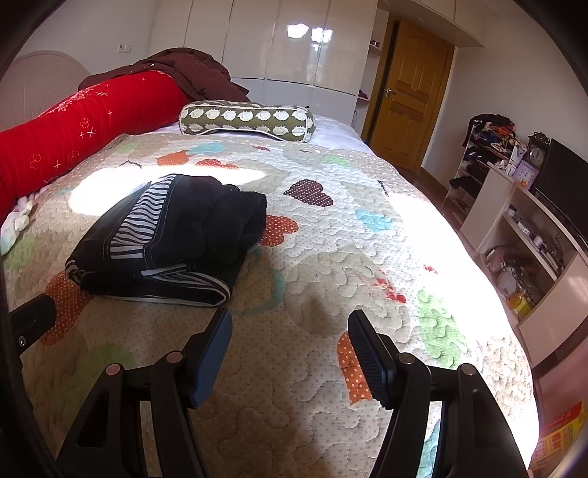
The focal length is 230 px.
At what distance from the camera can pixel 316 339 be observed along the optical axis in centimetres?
16.2

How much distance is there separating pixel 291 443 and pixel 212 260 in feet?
0.48

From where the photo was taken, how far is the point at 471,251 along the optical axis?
48.84 inches

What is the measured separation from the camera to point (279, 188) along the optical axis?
13.46 inches

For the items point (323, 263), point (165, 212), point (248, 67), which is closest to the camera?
point (165, 212)

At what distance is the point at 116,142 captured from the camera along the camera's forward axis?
1.539ft

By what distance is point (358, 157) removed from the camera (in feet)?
1.83

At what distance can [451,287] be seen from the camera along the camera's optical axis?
22.4 centimetres

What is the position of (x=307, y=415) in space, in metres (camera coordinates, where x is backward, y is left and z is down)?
(-0.116, -0.011, 0.103)

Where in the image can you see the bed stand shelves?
(529, 235)

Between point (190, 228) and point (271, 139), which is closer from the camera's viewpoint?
point (190, 228)

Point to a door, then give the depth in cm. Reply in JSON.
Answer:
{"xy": [411, 92], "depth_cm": 193.7}

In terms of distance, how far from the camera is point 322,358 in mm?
150

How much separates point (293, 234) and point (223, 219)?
0.09 meters

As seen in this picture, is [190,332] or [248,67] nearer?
[190,332]

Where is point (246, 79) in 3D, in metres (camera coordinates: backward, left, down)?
(-1.554, 0.389, -1.552)

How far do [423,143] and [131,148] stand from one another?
10.649 ft

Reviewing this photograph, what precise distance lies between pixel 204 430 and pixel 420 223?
375 mm

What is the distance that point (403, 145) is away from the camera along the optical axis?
2.46 metres
